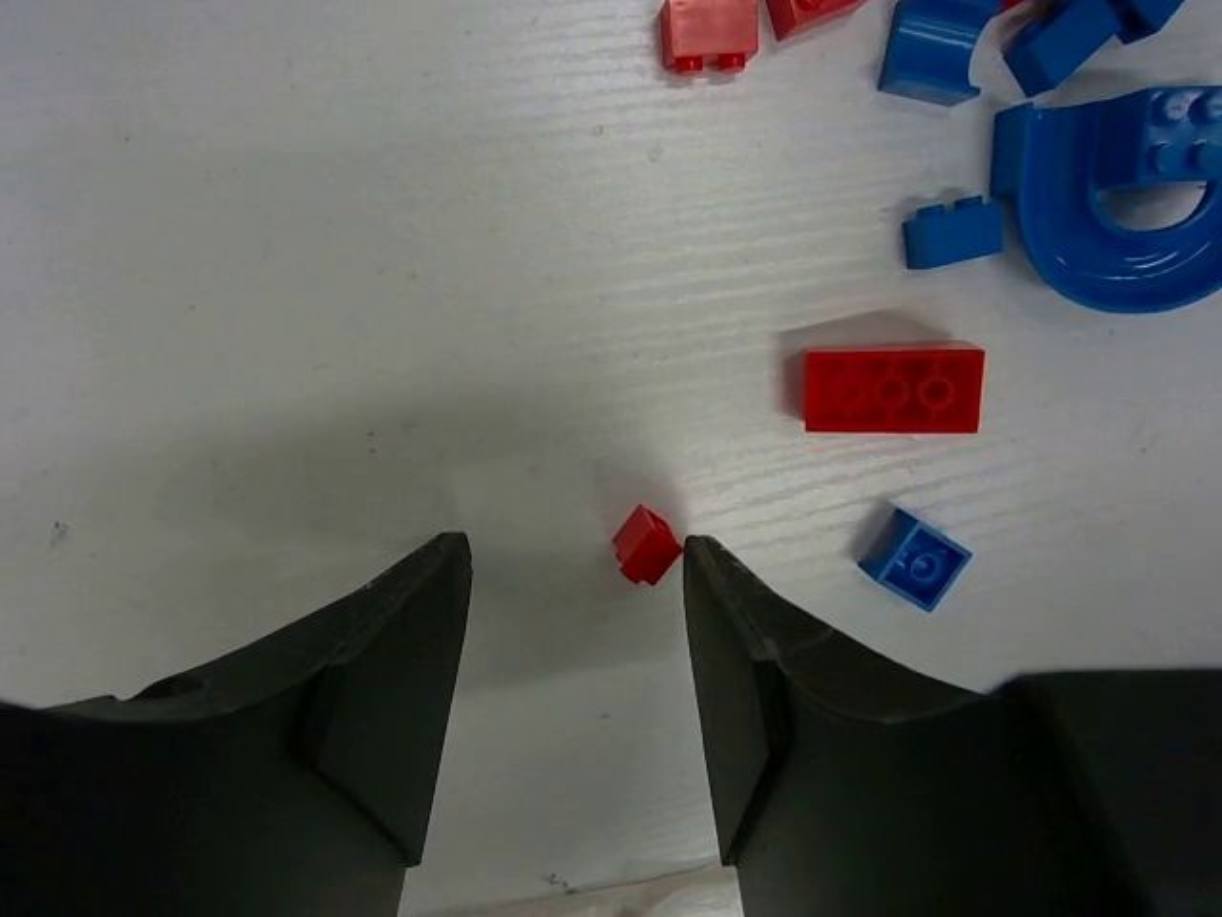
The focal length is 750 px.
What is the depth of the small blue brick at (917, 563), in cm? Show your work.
True span ≈ 1.8 cm
Opposite edges: (880, 538), (950, 585)
Apparent span = √((950 − 880)² + (585 − 538)²) = 84 px
Depth = focal length × true span ÷ apparent span = 750 × 1.8 ÷ 84 = 16.1 cm
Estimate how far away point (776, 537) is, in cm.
16.1
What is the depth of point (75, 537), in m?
0.144
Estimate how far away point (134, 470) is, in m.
0.142
